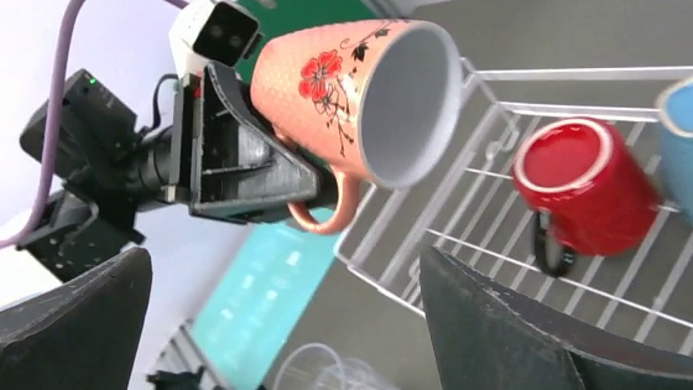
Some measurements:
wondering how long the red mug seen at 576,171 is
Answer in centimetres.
11.8
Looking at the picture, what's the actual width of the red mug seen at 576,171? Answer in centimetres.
8.2
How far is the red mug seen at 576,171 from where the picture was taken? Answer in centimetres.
36.0
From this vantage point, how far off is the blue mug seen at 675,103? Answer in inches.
12.4
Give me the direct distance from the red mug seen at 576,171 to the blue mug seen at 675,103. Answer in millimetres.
74
